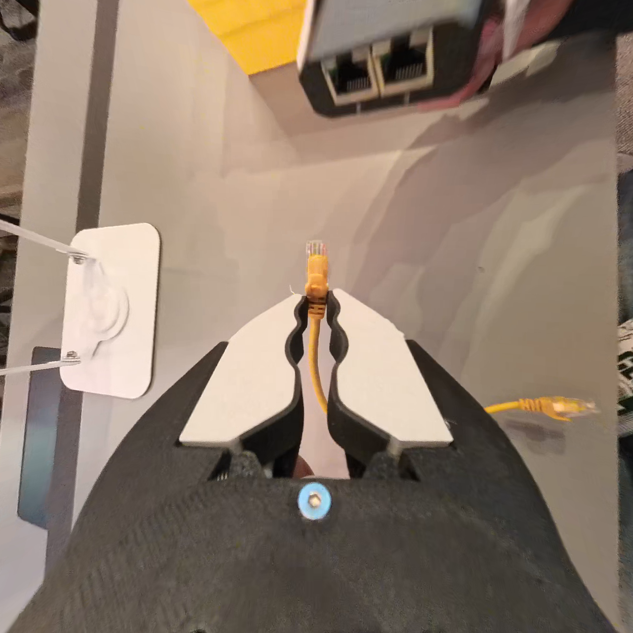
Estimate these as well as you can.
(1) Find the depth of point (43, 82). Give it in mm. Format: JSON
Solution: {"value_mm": 437}
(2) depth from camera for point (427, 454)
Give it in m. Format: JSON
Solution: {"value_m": 0.060}
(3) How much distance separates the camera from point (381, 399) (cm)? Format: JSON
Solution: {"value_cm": 7.3}
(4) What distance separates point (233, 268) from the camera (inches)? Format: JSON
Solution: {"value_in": 12.1}
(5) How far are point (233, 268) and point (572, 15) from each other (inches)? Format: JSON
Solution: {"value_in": 12.7}
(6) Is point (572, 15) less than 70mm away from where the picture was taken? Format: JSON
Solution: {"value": false}
